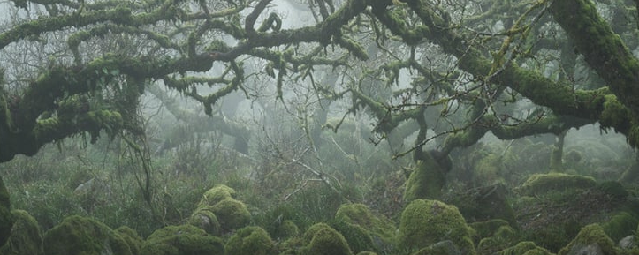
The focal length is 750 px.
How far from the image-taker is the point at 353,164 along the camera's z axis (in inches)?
825

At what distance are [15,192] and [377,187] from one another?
23.7 ft

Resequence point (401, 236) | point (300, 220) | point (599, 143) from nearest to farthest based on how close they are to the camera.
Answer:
point (401, 236) < point (300, 220) < point (599, 143)

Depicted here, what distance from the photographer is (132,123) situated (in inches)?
495

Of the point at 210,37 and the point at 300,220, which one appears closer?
the point at 300,220

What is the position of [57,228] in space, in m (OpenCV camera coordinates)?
(-3.46, 1.34, 10.13)

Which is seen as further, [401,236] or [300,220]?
[300,220]

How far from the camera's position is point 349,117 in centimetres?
2727

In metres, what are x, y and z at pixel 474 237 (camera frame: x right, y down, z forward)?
(2.25, 1.61, 10.76)

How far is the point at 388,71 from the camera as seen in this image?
1413 cm

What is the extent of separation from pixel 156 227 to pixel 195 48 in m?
3.16

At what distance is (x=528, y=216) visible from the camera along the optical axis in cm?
1250

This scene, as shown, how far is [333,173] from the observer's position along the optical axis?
743 inches

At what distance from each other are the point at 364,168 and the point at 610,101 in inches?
464

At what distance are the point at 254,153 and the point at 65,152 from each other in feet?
21.8

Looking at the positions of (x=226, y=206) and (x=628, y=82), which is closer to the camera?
(x=628, y=82)

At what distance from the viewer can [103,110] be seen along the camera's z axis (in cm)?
1198

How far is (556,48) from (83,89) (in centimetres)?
876

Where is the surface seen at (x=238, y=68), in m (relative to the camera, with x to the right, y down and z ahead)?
(-1.45, -1.06, 13.58)

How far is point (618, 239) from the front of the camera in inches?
419

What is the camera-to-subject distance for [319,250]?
943 cm

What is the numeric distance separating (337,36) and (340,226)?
341cm

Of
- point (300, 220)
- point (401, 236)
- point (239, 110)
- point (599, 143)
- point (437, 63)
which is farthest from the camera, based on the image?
point (239, 110)
